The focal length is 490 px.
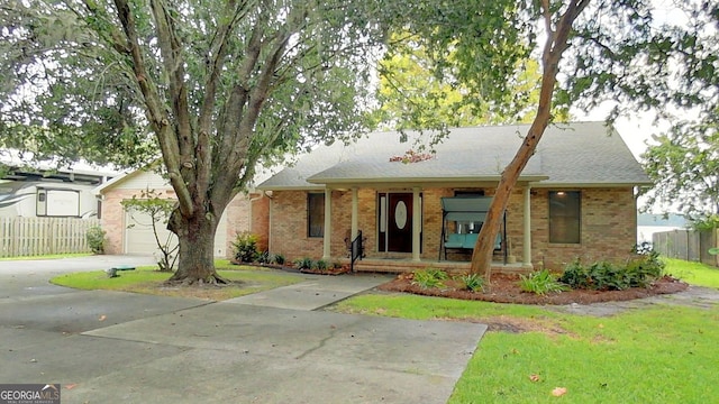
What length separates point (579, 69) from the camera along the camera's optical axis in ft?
32.3

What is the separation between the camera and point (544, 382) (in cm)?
434

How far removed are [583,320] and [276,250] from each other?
11.0 metres

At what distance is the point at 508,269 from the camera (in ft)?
41.5

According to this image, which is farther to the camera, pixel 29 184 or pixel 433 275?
pixel 29 184

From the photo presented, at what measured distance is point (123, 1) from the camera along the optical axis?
786cm

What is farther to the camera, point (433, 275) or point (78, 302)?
point (433, 275)

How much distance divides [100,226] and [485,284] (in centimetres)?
1719

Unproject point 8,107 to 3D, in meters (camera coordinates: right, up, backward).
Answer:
(-7.03, 1.90, -9.82)

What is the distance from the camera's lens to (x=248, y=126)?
10742 millimetres

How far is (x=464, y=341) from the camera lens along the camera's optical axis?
5887 millimetres

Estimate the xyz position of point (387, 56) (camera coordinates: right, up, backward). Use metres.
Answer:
(0.54, 2.84, -9.58)

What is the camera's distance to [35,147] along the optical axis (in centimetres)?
1223

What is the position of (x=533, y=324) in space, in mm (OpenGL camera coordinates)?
(2487, -1763, -7031)

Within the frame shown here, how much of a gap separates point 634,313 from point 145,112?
32.2 feet

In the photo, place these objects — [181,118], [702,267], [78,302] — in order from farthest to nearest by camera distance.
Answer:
1. [702,267]
2. [181,118]
3. [78,302]

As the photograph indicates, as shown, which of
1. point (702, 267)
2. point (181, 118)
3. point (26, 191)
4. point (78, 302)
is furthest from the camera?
point (26, 191)

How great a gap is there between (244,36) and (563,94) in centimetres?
679

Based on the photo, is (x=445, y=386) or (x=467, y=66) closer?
(x=445, y=386)

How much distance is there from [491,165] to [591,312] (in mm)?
5748

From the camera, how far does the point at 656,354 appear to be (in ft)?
17.7

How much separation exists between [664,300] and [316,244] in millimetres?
9792

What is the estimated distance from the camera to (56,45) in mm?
7680
